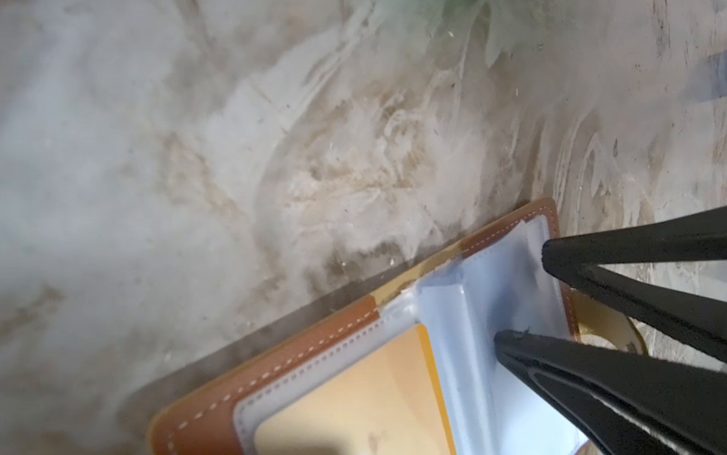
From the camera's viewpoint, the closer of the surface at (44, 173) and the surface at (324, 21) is the surface at (44, 173).
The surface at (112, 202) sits 76 mm from the camera.
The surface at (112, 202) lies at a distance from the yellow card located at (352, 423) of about 69 mm.
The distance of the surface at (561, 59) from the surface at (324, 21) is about 128 mm.
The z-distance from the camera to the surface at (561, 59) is 189 mm.
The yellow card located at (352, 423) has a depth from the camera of 96 mm.
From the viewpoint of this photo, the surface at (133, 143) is 79 mm away.
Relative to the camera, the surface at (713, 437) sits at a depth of 79 mm.
